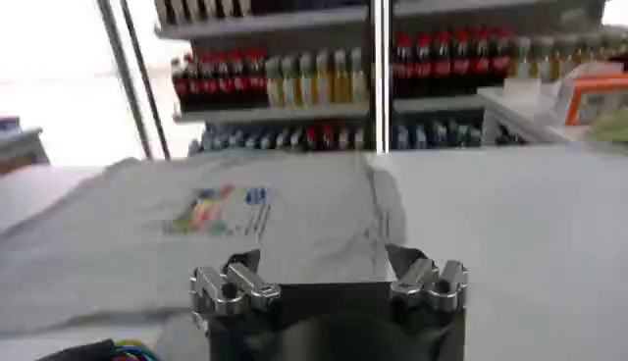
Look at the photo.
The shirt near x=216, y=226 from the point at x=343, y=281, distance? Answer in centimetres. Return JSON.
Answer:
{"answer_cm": 20.9}
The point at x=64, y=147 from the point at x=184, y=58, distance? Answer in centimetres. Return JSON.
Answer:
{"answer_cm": 161.3}
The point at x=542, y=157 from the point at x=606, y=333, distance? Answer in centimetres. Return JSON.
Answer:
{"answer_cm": 39.0}
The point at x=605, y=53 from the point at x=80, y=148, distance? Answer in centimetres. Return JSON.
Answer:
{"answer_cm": 307.9}
